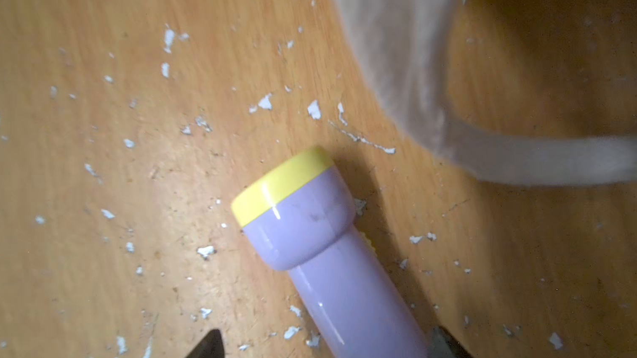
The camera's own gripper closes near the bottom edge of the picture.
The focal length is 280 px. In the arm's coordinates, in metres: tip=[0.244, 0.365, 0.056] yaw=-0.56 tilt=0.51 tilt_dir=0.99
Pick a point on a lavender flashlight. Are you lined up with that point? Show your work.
Lavender flashlight: pixel (329, 274)
Going straight down, the gripper lands at: (327, 329)
Gap right in the picture ≈ 0.000 m
Gap up in the picture ≈ 0.020 m
Picture right, in the arm's axes = (cos(yaw), sin(yaw)) = (cos(-0.56), sin(-0.56)) = (0.847, -0.531)
Picture up, in the arm's axes = (-sin(yaw), cos(yaw)) = (0.531, 0.847)
Move = gap right * picture right + gap up * picture up = 0.000 * (0.847, -0.531) + 0.020 * (0.531, 0.847) = (0.011, 0.017) m
Goal = tip + move = (0.244, 0.365) + (0.011, 0.017) = (0.255, 0.382) m
Distance to move = sqrt(0.011^2 + 0.017^2) = 0.02025 m
Lined up (within 0.02 m)? 0.02025 >= 0.02, so no
